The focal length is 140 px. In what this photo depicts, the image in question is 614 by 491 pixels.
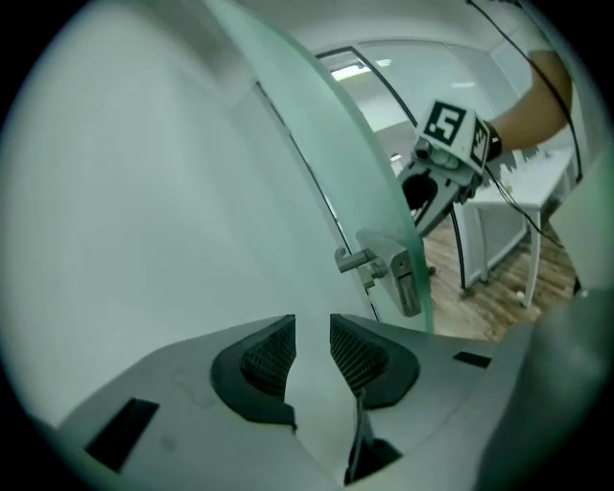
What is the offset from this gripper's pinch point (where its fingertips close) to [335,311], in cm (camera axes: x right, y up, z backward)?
(16.5, -39.9, -80.8)

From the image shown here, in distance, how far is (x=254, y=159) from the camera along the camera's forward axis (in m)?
0.757

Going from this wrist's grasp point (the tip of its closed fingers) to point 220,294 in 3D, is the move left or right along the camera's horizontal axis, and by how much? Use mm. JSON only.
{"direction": "left", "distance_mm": 472}

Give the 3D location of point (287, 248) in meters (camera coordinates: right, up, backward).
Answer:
(-0.127, -0.026, -0.814)

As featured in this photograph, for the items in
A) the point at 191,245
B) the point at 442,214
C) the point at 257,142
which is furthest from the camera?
the point at 257,142

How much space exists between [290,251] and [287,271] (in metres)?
0.117

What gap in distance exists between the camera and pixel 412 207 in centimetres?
23.0

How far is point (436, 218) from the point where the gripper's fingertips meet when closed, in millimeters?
206

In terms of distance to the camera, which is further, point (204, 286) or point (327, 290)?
point (327, 290)

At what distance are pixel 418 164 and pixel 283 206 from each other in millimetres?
720

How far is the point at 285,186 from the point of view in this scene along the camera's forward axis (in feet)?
2.787

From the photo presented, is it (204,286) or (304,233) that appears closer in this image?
(204,286)

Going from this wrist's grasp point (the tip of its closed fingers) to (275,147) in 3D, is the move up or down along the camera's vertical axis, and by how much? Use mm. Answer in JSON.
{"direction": "up", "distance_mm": 696}

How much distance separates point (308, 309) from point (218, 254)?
60.6 centimetres

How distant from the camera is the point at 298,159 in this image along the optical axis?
0.867 m

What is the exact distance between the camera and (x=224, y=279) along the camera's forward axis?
0.675m

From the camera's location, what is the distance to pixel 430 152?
0.162m

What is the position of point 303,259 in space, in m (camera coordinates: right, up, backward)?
(-0.036, -0.091, -0.859)

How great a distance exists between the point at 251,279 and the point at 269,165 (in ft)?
2.217

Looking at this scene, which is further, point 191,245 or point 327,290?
point 327,290

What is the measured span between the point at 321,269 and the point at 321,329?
405mm

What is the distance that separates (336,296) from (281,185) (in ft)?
2.595

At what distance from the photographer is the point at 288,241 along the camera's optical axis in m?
0.816

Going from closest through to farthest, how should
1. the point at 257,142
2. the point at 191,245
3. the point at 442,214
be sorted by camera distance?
the point at 442,214 → the point at 191,245 → the point at 257,142

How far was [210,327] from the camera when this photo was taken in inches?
24.60

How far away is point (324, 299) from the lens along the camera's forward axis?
895 millimetres

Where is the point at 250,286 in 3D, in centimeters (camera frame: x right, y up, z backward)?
(-31.5, -22.6, -72.9)
